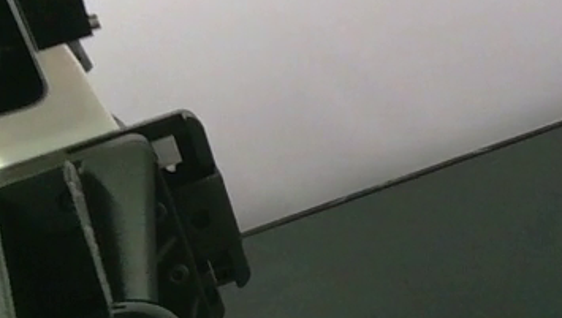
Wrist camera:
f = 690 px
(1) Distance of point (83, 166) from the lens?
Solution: ~190 mm
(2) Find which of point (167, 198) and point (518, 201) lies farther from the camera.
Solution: point (518, 201)
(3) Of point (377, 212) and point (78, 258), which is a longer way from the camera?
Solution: point (377, 212)
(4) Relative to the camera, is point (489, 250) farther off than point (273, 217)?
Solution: no
